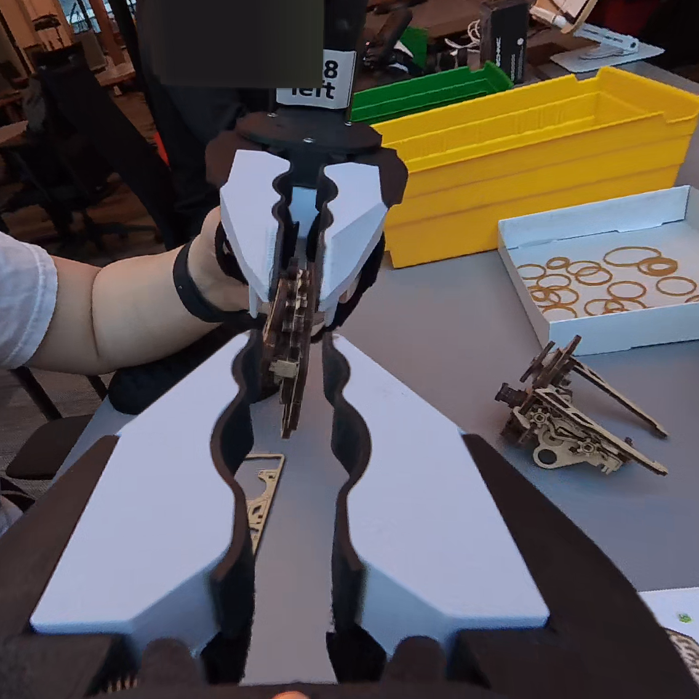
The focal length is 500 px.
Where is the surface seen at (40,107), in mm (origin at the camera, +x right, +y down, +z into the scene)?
(-1412, -1082, 2173)

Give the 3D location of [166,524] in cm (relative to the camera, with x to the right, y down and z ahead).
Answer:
(-2.9, 2.7, 7.2)

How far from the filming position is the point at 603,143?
480 mm

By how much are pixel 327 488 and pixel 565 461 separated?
0.15 metres

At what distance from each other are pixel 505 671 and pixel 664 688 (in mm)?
18

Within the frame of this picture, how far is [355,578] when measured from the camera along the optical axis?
0.07 metres

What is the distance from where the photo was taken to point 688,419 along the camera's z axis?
12.85 inches

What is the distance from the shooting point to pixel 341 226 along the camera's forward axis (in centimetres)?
17.9

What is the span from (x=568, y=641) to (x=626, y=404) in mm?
297

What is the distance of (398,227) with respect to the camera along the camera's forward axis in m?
0.52

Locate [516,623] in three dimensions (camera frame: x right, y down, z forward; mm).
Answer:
(21, 36, 64)

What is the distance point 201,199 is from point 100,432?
0.81m

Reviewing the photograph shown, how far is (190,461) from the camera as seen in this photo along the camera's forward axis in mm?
85

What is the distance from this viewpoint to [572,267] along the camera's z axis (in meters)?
0.49

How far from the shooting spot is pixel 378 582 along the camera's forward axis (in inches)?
2.66

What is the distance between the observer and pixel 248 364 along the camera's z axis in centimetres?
11.9
